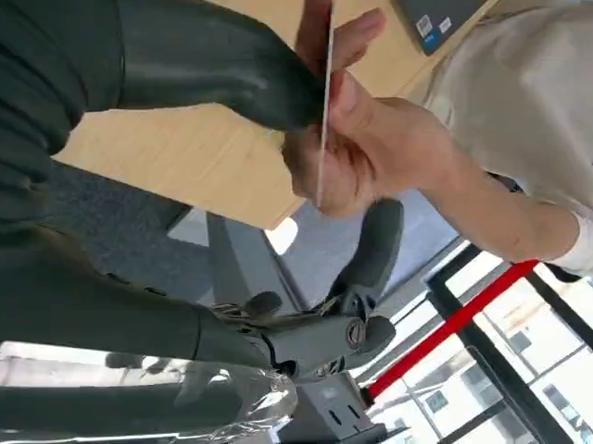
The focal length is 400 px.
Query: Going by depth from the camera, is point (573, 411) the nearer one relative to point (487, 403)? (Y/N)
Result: Y
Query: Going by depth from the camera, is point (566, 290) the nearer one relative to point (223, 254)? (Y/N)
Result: N
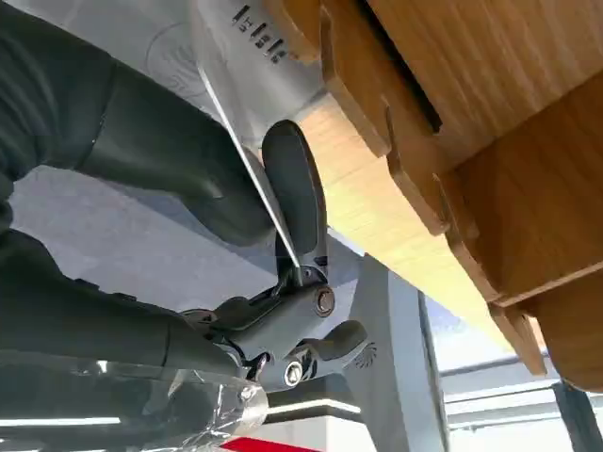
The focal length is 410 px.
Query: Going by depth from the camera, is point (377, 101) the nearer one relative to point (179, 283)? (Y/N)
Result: Y
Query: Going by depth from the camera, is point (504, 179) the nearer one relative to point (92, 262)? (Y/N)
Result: Y
